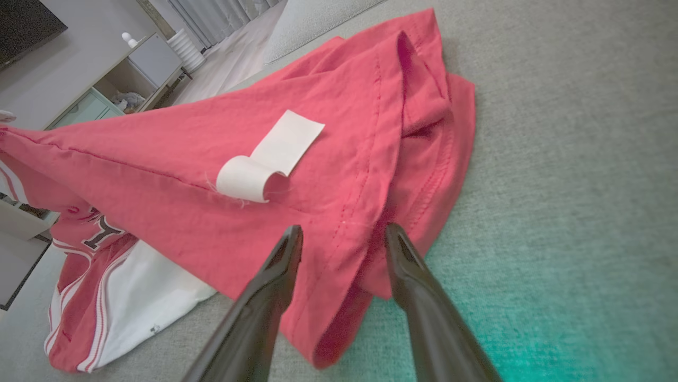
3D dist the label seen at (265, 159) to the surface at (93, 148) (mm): 114
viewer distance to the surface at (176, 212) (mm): 143
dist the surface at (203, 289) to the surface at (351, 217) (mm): 102
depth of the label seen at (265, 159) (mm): 136
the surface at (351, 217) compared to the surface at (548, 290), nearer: surface at (548, 290)
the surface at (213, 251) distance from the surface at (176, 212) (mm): 34
